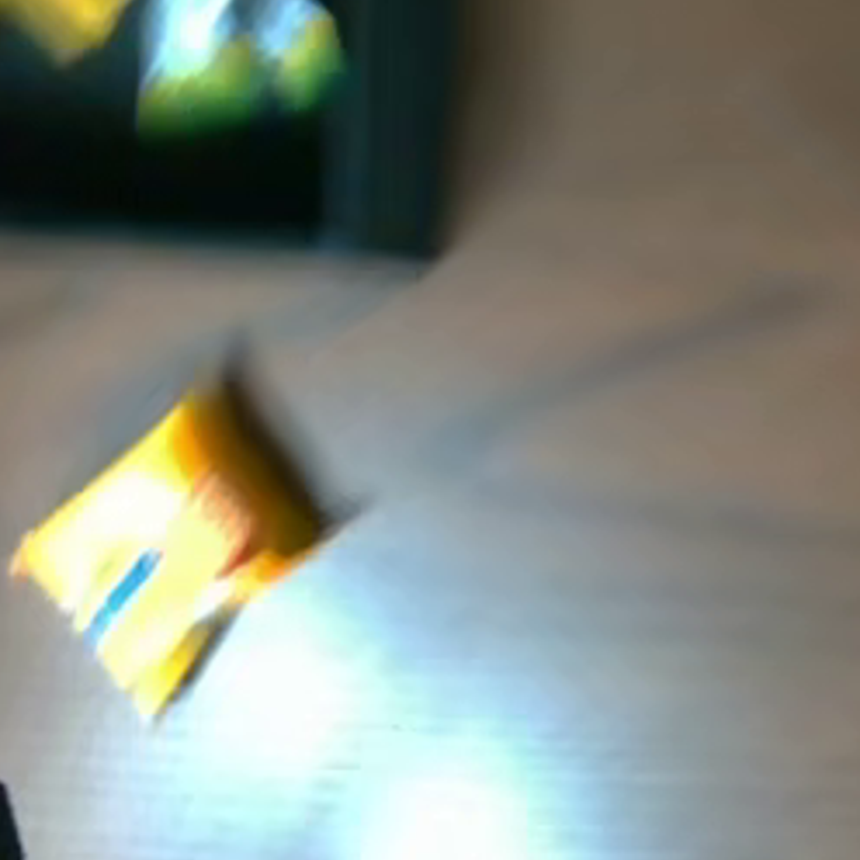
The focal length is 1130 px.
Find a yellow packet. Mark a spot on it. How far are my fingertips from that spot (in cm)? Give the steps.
Where the fingertips would meet: at (514, 859), depth ≈ 9.5 cm
Yellow packet: at (199, 521), depth ≈ 28.2 cm
Forward = object depth - fingertip depth = 28.2 - 9.5 = 18.7 cm
Right of the fingertips ≈ -7.9 cm
Down from the fingertips ≈ -1.6 cm
Distance = sqrt(forward^2 + right^2 + down^2) = sqrt(18.7^2 + (-7.9)^2 + (-1.6)^2) = 20.4 cm
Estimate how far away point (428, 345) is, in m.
0.30
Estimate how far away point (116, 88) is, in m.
0.30
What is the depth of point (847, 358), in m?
0.28
